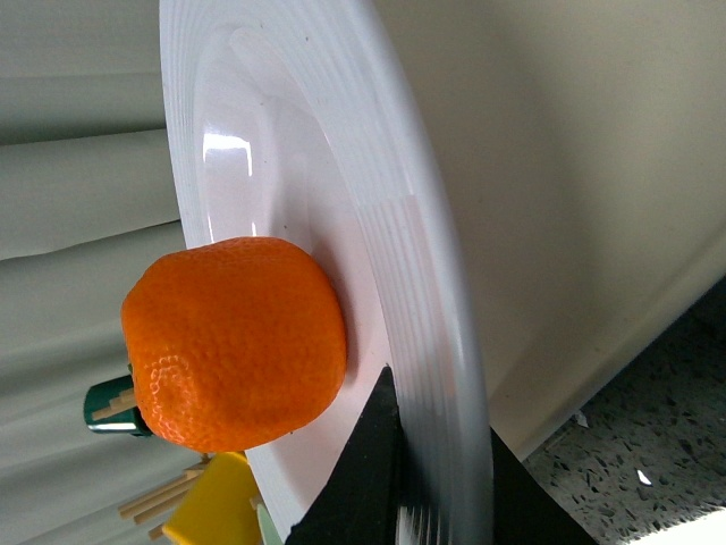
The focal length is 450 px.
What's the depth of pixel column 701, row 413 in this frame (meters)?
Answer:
Approximately 0.080 m
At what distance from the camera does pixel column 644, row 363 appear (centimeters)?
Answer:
Approximately 8.2 cm
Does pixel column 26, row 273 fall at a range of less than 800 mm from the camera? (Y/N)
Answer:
Y
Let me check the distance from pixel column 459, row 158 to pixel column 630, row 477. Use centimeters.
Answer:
Approximately 8.2 cm
